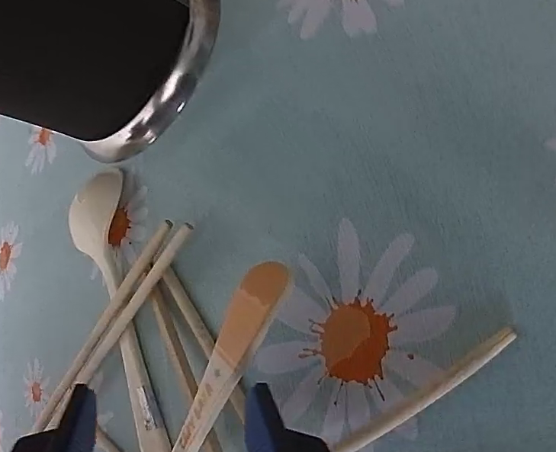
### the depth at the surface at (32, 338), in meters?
0.248 meters.

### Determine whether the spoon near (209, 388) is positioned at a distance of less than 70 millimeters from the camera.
No.

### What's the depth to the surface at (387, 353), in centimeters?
12.3 centimeters.

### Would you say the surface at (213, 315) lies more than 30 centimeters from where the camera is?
No.

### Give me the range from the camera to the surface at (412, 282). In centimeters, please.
12.3 centimeters.

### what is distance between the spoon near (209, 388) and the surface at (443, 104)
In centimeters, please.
10.9 centimeters.

